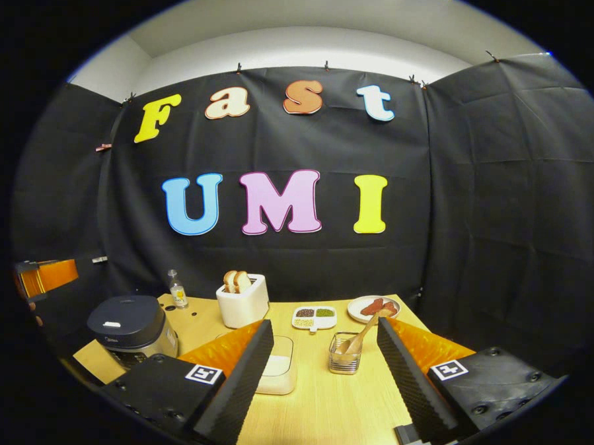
Q1. How much distance lies between pixel column 323, row 313 and pixel column 482, row 332, point to point, in cm? Round it.
A1. As the crow flies, pixel column 323, row 313 to pixel column 482, row 332 is 79cm.

Q2. How distant is pixel column 217, row 183 from pixel column 340, row 124, in cm? Round it.
A2. Pixel column 340, row 124 and pixel column 217, row 183 are 69cm apart.

Q3. Please tell me the depth of pixel column 340, row 124 as seen from the camera. In cm, please. Round it.
A3. The distance from the camera to pixel column 340, row 124 is 98cm.

Q4. Are the camera and pixel column 361, row 277 more than 40cm apart? (yes/no)
A4. Yes.

Q5. How far away from the viewer does pixel column 421, row 171 sit, in cm? Round it.
A5. The image puts pixel column 421, row 171 at a depth of 101cm.

Q6. So is pixel column 183, row 330 further from the camera than 90cm, would you say? (yes/no)
A6. No.

